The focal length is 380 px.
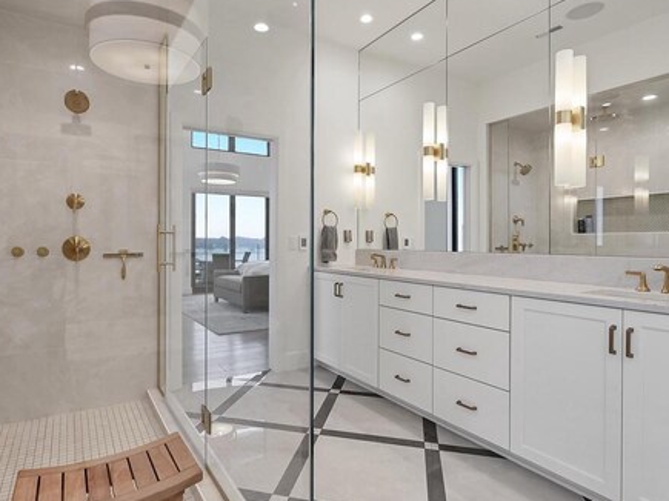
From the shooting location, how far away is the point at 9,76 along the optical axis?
6.20 feet

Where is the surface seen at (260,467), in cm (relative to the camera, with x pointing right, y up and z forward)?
(-27, -78, 136)

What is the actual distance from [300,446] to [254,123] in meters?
1.33

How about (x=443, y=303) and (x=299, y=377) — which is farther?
(x=443, y=303)

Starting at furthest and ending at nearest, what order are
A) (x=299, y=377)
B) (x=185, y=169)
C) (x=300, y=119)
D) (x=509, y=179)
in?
1. (x=509, y=179)
2. (x=185, y=169)
3. (x=300, y=119)
4. (x=299, y=377)

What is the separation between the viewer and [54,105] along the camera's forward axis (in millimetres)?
1970

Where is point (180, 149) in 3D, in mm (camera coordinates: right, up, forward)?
(-891, 575, 2137)

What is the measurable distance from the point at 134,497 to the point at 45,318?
1616 millimetres

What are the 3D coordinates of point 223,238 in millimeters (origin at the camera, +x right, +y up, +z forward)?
(-561, 57, 1870)

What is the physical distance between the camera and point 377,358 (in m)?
2.72

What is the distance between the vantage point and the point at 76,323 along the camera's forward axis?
2.16 metres

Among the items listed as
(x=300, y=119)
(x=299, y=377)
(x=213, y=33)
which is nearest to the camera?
(x=299, y=377)

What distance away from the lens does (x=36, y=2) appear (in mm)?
1856

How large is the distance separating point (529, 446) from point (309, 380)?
4.19 ft

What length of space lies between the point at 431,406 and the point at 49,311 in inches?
90.3

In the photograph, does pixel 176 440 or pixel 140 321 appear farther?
pixel 140 321

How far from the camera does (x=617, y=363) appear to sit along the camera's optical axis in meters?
1.55

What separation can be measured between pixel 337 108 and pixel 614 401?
114 inches

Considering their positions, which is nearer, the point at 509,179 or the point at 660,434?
the point at 660,434

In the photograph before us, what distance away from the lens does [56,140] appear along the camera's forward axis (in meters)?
2.00

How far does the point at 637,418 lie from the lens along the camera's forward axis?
1495 mm

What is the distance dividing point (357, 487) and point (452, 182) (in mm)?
2086

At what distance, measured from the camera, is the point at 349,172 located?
356 cm
